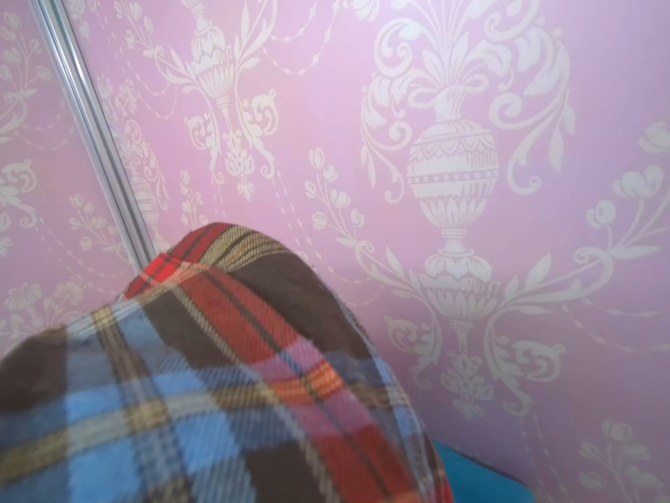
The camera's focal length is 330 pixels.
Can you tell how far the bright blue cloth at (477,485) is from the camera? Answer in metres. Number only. 0.411
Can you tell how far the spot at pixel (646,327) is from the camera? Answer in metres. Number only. 0.311
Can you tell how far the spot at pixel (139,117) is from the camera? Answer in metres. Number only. 0.510
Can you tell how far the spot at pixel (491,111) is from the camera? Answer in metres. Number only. 0.293
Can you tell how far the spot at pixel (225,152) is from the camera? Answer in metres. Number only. 0.451
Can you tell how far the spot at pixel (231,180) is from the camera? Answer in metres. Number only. 0.468
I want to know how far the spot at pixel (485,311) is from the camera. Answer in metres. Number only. 0.371
